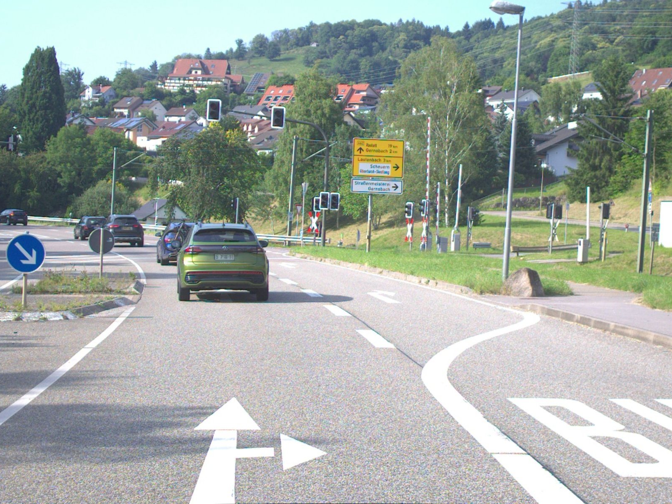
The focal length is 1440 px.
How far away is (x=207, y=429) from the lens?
36.0ft

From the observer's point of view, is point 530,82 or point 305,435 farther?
point 530,82

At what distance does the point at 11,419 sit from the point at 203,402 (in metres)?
1.87

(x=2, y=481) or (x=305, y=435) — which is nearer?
(x=2, y=481)

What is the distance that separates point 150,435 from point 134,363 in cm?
545

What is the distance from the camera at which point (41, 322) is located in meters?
21.9

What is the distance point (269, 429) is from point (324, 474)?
2039 millimetres

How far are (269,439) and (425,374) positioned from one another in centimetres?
490

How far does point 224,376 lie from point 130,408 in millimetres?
2617

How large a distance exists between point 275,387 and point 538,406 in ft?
8.91

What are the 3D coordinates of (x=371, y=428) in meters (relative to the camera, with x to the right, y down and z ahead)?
(0.28, 1.36, 11.16)

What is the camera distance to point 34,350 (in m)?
17.5

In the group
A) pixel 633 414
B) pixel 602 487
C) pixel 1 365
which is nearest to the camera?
pixel 602 487

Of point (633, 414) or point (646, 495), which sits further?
point (633, 414)

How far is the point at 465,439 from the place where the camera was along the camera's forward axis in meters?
10.6

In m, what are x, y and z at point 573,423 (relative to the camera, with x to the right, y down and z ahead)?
(1.92, 1.38, 11.65)

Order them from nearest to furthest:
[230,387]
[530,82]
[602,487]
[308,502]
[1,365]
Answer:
[308,502]
[602,487]
[230,387]
[1,365]
[530,82]

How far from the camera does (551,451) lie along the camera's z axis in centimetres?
1017

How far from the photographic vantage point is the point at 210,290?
26117 millimetres

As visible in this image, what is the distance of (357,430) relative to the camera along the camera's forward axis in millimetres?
10912

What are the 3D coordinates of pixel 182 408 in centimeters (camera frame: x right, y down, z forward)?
(-131, 132, 1224)

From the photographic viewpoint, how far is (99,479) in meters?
8.85

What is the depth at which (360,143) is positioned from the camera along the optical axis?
5583 cm
